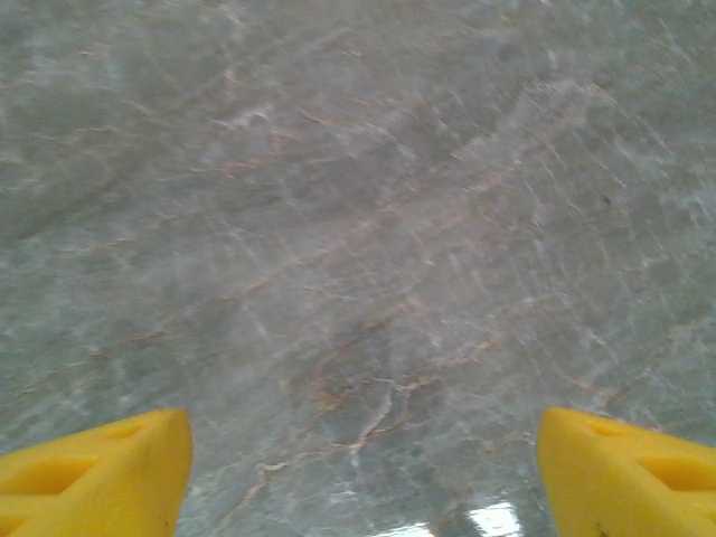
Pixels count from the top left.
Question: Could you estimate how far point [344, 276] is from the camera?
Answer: 9.3 in

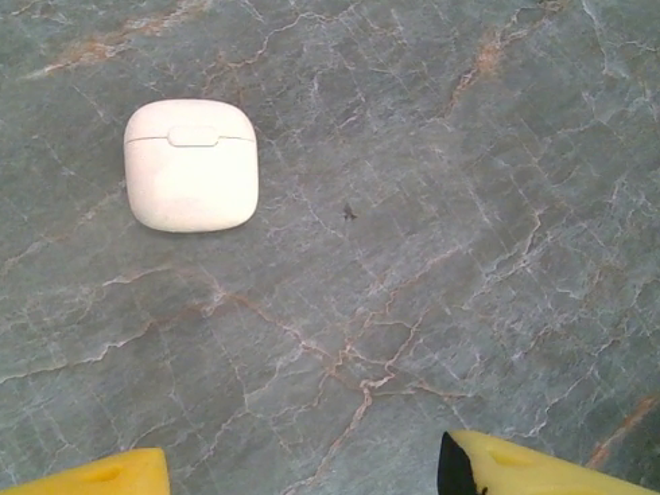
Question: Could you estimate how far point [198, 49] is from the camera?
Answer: 7.9 in

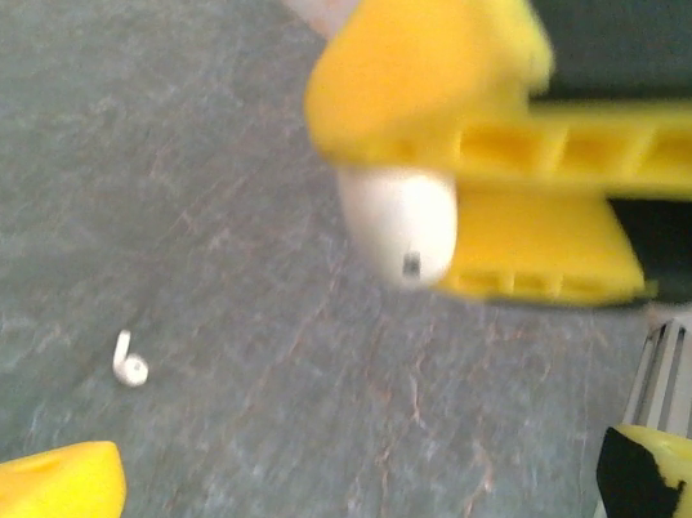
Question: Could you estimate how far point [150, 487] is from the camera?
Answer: 10.0 in

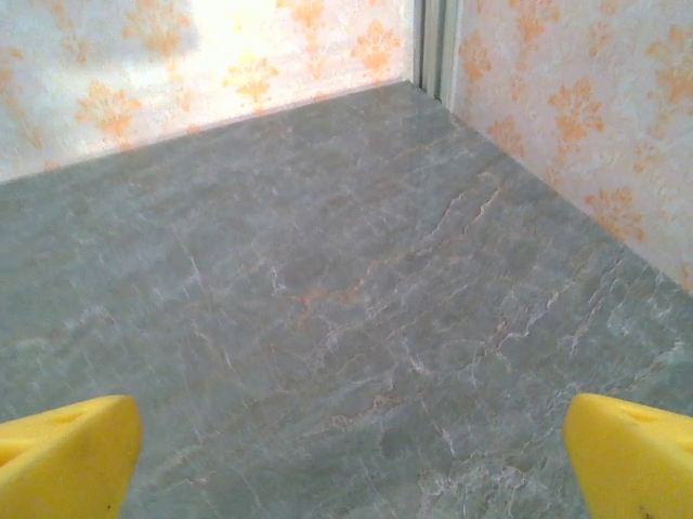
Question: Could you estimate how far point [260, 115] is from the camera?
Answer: 17.9 in

